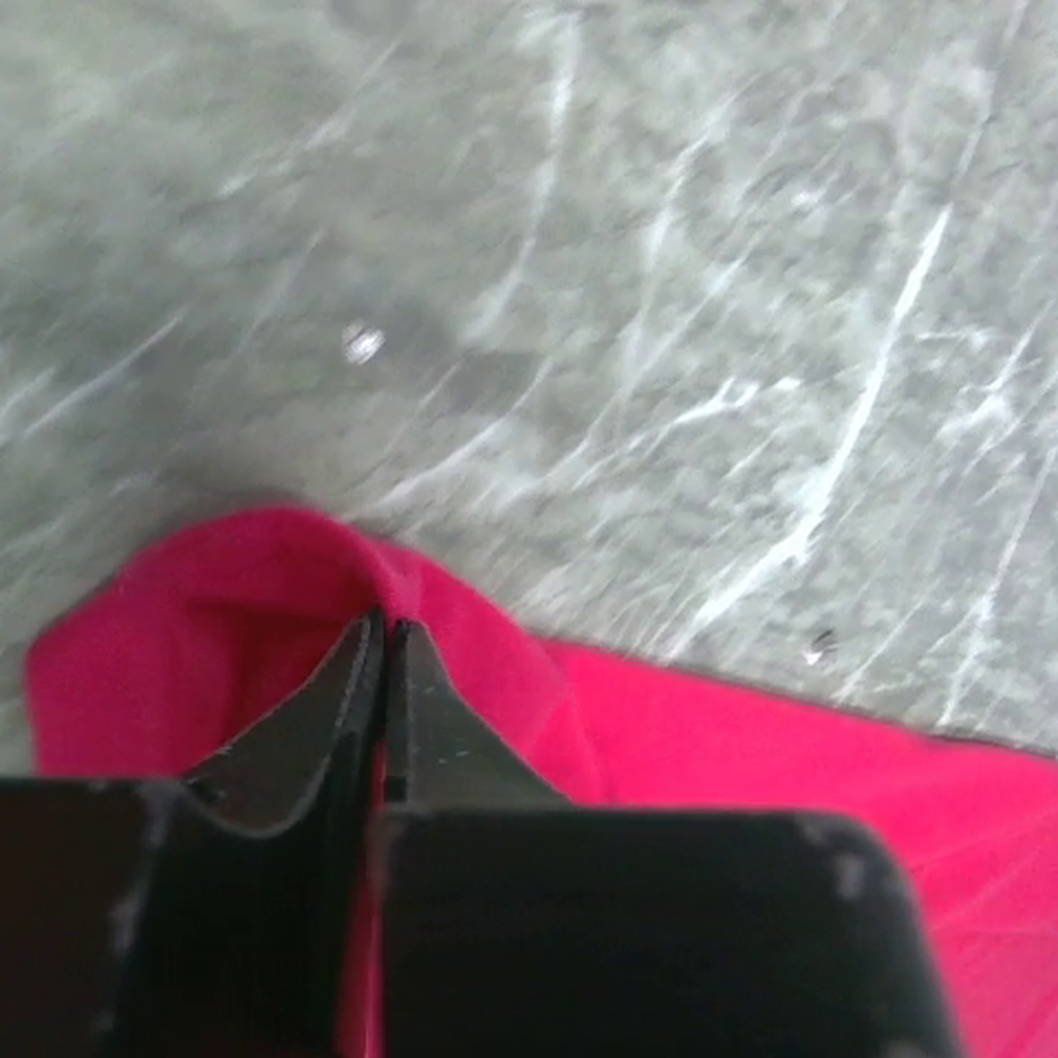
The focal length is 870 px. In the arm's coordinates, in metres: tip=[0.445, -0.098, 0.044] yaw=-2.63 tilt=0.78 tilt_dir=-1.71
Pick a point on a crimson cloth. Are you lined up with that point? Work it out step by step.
Crimson cloth: at (1015, 843)
Going straight down, the gripper lands at: (335, 594)
Gap right in the picture ≈ 0.312 m
Gap up in the picture ≈ -0.169 m
Picture right, in the arm's axes = (cos(yaw), sin(yaw)) = (cos(-2.63), sin(-2.63)) = (-0.872, -0.490)
Picture up, in the arm's axes = (-sin(yaw), cos(yaw)) = (0.490, -0.872)
Move = gap right × picture right + gap up × picture up = 0.312 × (-0.872, -0.490) + (-0.169) × (0.490, -0.872) = (-0.355, -0.006) m
New position = tip + move = (0.445, -0.098) + (-0.355, -0.006) = (0.090, -0.104) m
Length of the move = √((-0.355)² + (-0.006)²) = 0.355 m
Lined up (within 0.02 m)? 0.355 ≥ 0.02, so no
